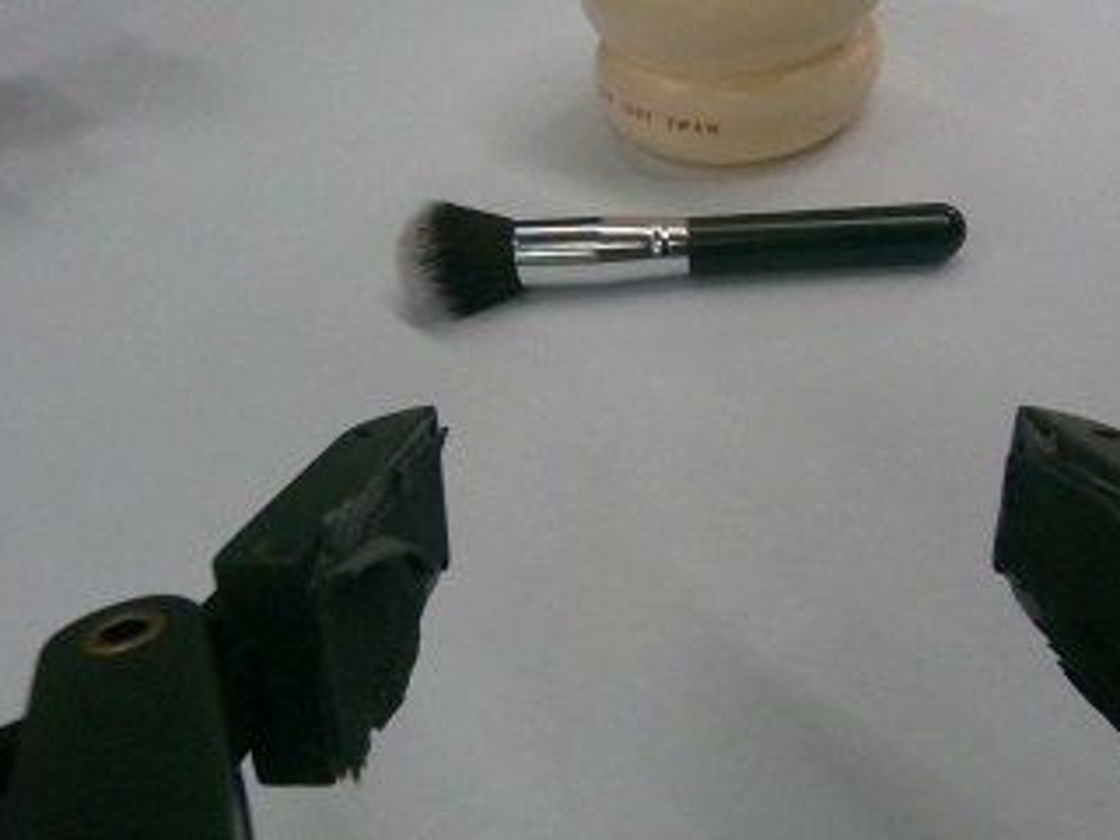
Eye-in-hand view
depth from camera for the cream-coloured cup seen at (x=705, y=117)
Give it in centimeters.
24.4 cm.
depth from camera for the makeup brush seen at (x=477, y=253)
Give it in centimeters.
22.2 cm.
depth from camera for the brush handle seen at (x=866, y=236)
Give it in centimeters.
21.6 cm.
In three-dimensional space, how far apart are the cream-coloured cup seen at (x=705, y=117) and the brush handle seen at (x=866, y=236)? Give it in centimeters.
6.9 cm.
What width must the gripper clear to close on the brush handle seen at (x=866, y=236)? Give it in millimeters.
17 mm.
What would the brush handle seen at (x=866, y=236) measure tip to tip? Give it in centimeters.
7.8 cm.
